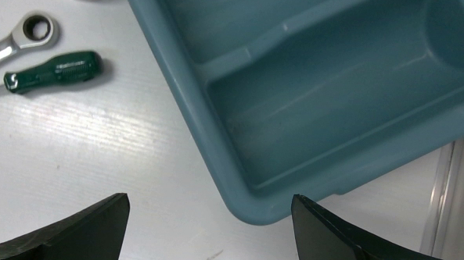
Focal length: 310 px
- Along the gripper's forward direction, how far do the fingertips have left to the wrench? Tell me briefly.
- About 215 mm, forward only.
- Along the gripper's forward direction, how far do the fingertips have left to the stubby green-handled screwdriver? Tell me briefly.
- About 179 mm, forward only.
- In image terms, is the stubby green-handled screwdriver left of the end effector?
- Yep
